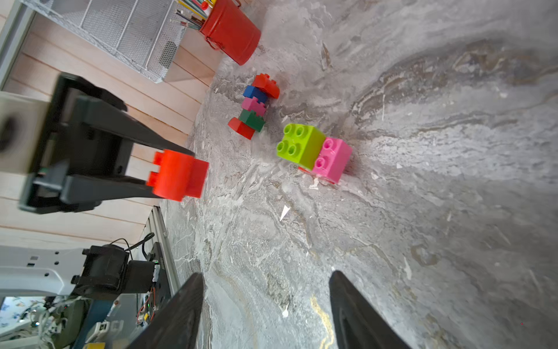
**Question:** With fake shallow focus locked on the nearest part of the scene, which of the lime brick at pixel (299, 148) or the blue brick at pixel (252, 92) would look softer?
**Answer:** The blue brick.

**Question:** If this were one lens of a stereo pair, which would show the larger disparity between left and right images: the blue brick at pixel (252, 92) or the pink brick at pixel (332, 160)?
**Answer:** The pink brick.

